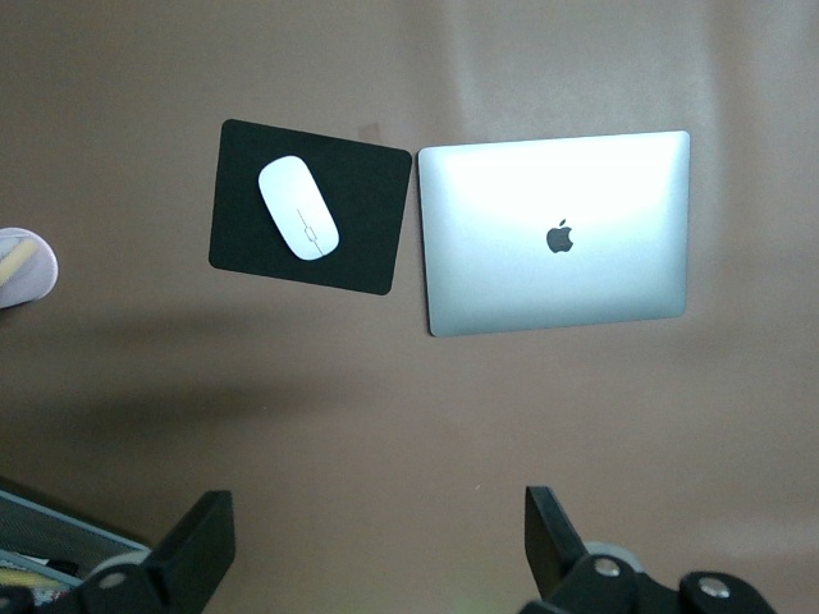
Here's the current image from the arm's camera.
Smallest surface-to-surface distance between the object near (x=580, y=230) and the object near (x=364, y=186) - 0.009 m
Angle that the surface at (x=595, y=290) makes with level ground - 1°
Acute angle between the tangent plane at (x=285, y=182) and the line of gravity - 78°
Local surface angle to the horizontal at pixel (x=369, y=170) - 1°
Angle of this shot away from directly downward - 11°
